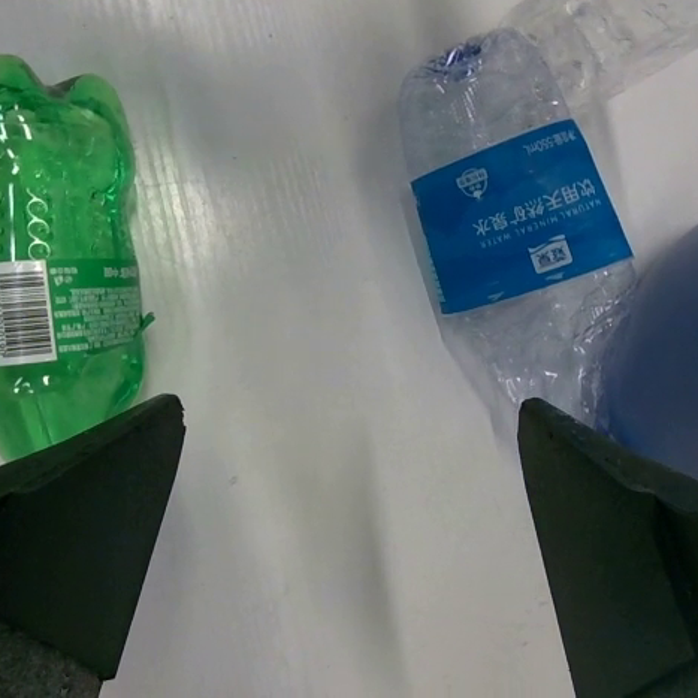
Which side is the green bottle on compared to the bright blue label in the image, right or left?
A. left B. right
A

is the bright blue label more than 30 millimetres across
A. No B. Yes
B

